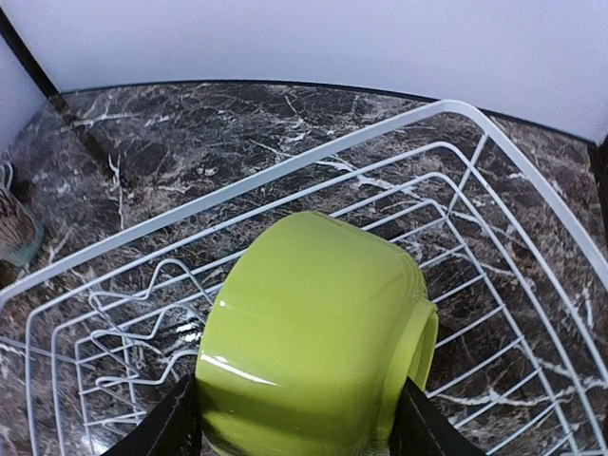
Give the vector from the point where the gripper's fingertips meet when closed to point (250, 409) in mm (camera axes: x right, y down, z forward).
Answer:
(-12, -3, -15)

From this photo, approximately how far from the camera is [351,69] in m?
0.403

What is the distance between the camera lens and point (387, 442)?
0.282ft

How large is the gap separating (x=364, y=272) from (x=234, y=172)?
0.285 meters

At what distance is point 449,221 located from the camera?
0.278 meters

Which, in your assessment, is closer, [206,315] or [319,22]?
[206,315]

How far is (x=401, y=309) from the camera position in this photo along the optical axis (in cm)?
9.0

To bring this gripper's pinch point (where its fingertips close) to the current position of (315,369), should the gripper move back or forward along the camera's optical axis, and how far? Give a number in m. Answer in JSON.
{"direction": "back", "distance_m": 0.017}

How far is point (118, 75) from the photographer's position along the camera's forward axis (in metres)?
0.552

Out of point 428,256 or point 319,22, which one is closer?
point 428,256

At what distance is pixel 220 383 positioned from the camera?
80 mm

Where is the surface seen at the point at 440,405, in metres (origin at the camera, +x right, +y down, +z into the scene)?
(0.108, 0.131, 0.202)

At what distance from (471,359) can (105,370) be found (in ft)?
1.064

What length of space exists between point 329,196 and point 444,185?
0.116 meters

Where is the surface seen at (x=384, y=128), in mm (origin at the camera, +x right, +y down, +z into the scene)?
(57, -65, 199)

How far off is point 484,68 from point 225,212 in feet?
1.158

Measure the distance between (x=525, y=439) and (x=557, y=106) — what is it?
38.6cm

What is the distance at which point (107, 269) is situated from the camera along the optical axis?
31.7 centimetres

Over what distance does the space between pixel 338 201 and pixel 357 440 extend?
0.808 feet

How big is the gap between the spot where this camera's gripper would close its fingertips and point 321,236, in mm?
51

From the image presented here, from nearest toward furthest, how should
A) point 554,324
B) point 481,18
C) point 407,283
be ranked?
1. point 407,283
2. point 554,324
3. point 481,18

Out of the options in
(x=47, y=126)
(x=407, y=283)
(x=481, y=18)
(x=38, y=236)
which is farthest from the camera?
(x=47, y=126)

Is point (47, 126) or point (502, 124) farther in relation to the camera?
point (47, 126)

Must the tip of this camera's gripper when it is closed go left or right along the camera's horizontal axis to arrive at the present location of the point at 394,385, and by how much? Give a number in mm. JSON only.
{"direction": "right", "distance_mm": 28}

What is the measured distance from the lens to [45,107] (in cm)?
60.6

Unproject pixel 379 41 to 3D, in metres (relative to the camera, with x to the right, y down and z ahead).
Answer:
(0.105, -0.233, 0.350)

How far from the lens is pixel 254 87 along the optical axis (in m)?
0.433
